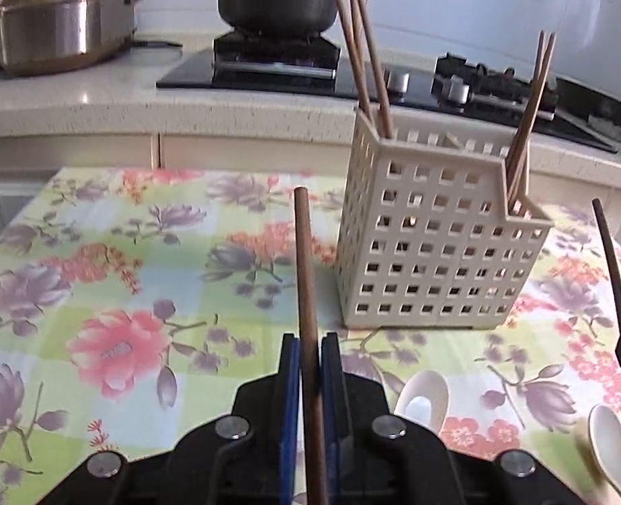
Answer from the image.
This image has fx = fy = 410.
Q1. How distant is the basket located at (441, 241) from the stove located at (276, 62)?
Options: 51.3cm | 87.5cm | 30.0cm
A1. 51.3cm

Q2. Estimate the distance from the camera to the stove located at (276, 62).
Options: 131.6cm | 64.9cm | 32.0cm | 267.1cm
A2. 64.9cm

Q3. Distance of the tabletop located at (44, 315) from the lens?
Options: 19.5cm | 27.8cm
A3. 27.8cm

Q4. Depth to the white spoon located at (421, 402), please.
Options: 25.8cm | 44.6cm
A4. 25.8cm

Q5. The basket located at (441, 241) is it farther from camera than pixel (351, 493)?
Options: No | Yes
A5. Yes

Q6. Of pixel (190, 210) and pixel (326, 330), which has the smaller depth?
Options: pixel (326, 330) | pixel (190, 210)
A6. pixel (326, 330)

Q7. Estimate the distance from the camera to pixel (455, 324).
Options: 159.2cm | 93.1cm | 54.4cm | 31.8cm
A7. 31.8cm

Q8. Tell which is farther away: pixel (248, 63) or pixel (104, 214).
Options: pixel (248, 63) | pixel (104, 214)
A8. pixel (248, 63)

